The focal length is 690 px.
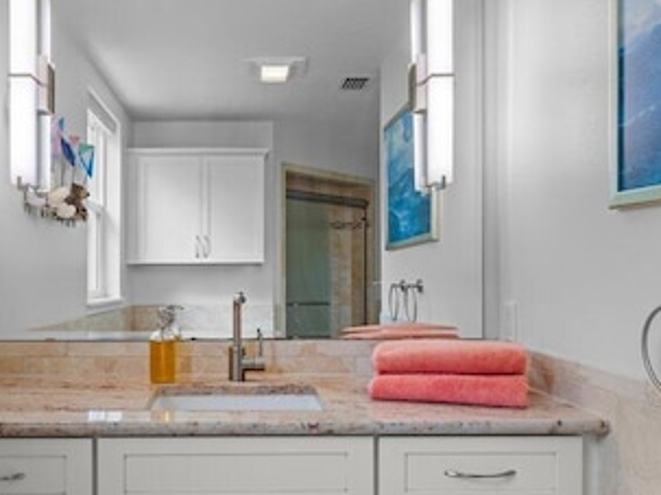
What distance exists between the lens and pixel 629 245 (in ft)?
5.09

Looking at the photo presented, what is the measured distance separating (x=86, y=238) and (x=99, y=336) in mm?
308

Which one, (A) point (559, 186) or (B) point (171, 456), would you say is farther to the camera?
(A) point (559, 186)

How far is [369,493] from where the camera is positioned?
1.61m

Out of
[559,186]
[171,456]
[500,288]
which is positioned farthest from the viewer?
[500,288]

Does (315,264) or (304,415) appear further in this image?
(315,264)

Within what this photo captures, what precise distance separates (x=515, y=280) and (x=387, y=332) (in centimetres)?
40

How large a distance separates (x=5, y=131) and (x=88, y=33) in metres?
0.40

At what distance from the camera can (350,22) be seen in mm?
2182

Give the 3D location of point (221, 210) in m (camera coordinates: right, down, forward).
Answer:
(-0.34, -0.11, 2.09)

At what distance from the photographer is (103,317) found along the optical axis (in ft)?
6.81

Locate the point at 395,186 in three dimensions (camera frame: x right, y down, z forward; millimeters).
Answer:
(190, -186, 2183)

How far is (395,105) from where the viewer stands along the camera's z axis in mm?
2205

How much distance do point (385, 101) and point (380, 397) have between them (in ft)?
3.02

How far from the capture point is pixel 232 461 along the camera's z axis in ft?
5.13

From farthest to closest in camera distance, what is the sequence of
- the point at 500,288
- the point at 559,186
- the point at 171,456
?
1. the point at 500,288
2. the point at 559,186
3. the point at 171,456

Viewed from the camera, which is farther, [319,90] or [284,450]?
[319,90]

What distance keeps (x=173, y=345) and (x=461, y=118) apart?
1.12m

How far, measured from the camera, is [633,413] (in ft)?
5.08

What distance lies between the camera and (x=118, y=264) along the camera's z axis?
2.08 meters

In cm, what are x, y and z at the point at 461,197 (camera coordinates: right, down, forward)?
(39, -15, 221)

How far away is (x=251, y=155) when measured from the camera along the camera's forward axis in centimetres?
213

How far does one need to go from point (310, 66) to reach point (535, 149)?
70 cm
